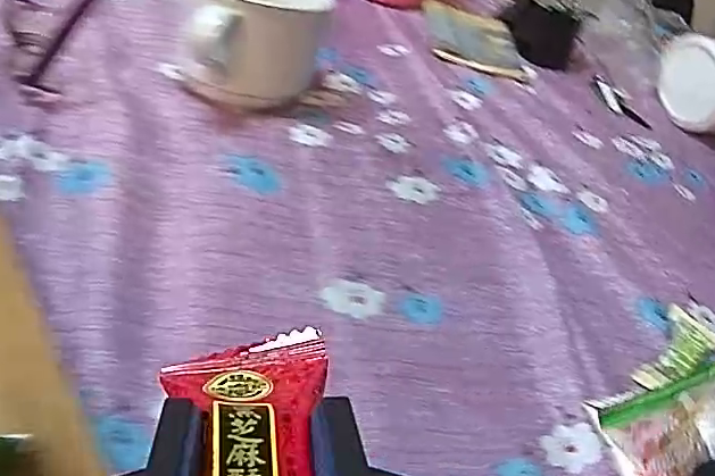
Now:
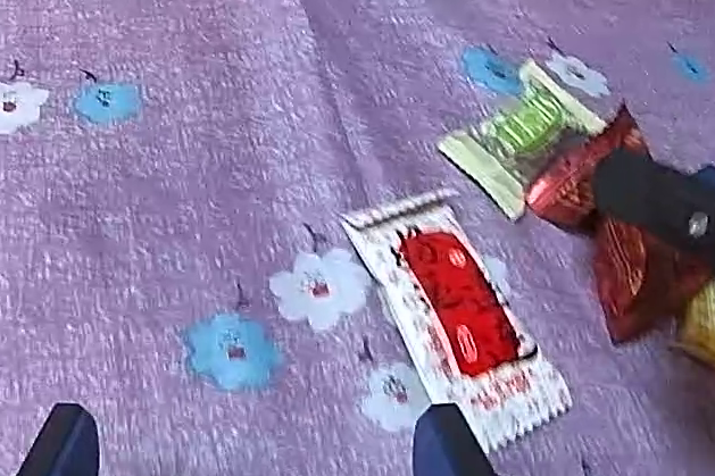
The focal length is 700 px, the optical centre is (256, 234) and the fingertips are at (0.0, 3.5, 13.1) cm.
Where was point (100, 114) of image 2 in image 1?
[420, 316]
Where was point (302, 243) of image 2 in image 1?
[557, 419]
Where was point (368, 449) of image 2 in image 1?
out of view
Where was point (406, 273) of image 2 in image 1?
[623, 441]
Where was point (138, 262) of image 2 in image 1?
[460, 420]
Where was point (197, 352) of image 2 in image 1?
out of view
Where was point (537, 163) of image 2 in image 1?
[693, 383]
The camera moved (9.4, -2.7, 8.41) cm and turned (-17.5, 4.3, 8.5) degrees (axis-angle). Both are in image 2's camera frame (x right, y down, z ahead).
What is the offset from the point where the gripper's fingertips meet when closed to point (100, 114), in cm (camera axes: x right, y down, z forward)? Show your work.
In image 1: (420, 316)
Lens distortion: small
Corrected for the turn = (420, 316) rotated by (17.5, -4.3, -8.5) degrees = (362, 80)
Shift in x = 362 - 100 = 262 px
Pixels from centre = 362 - 256 = 106 px
Depth = (focal length * move right - pixels from centre * move ahead) / shift = (700 * 9.4 - 106 * 8.41) / 262 = (6580 - 891.46) / 262 = 5688.54 / 262 = 21.7 cm
Right of the camera: about -5.0 cm
Down from the camera: about -3.8 cm
From the fingertips = (right, down, depth) - fingertips = (-5.0, -3.8, 21.7) - (0.0, 3.5, 13.1) = (-5.0, -7.3, 8.6) cm
Between the fingers? no
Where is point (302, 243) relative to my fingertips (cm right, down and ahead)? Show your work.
In image 1: (557, 419)
Lens distortion: too large to triangulate
Estimated depth: about 19.2 cm
Right of the camera = (x - centre x) * depth / focal length = (302 - 256) * 19.2 / 700 = 1.3 cm
Down from the camera = (y - centre y) * depth / focal length = (243 - 234) * 19.2 / 700 = 0.2 cm
From the fingertips = (right, down, depth) - fingertips = (1.3, 0.2, 19.2) - (0.0, 3.5, 13.1) = (1.3, -3.3, 6.1) cm
Between the fingers? no
